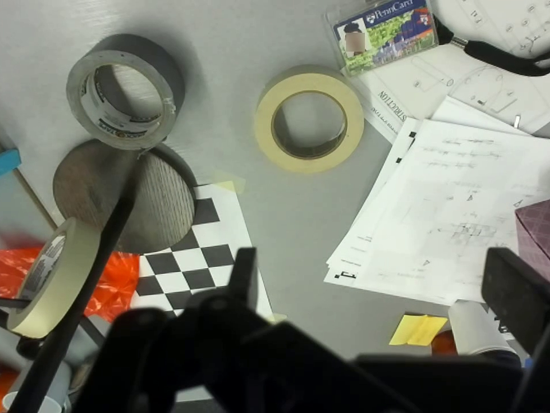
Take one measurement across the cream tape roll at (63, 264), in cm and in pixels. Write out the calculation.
Real span ≈ 11.0 cm
Opposite edges: (26, 336), (83, 222)
Span in pixels = √((83 - 26)² + (336 - 222)²) = 127 px
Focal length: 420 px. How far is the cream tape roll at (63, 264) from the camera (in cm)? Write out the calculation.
Distance from the camera = focal length × real span / span in pixels = 420 × 11.0 / 127 = 36.4 cm
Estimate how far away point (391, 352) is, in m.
0.748
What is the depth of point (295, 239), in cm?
58.5
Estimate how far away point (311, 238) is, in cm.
58.5
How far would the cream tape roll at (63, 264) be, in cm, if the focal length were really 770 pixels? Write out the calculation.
Distance from the camera = focal length × real span / span in pixels = 770 × 11.0 / 127 = 66.7 cm
